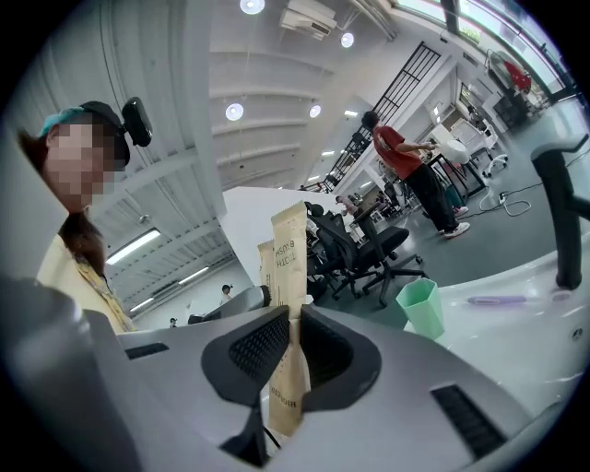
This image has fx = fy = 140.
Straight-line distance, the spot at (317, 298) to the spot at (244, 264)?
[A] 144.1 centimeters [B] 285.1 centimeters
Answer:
A
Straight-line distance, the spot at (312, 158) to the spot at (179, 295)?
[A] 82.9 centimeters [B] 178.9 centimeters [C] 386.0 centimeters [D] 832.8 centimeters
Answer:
D
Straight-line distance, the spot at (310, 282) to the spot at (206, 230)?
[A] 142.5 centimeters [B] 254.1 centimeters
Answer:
B
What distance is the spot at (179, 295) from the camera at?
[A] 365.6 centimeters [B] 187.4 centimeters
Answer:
A
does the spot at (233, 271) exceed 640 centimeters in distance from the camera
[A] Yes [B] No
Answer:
B
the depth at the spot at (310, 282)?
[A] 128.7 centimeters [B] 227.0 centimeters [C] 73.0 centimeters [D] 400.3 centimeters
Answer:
B
